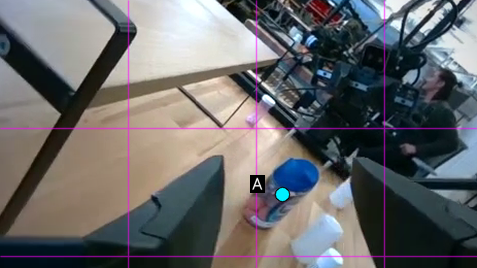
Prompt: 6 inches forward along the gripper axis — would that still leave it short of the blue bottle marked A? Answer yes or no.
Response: yes

